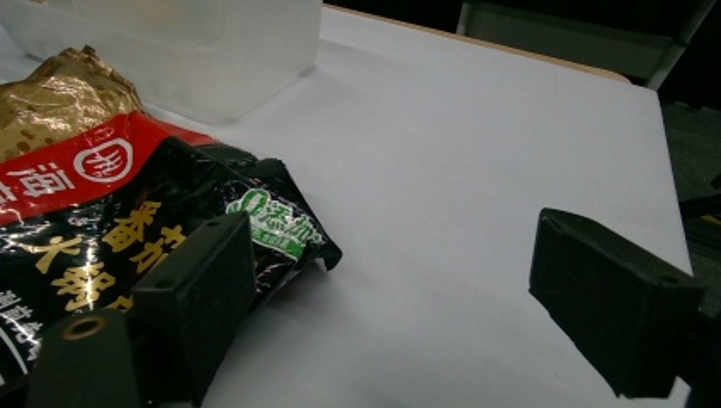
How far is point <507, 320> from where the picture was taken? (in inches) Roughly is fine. about 6 in
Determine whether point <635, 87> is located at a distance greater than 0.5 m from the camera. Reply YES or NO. NO
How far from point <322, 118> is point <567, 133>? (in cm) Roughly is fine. about 18 cm
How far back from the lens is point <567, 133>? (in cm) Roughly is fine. about 27 cm
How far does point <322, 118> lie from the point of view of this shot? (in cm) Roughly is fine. about 26 cm
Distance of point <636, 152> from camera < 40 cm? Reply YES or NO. YES
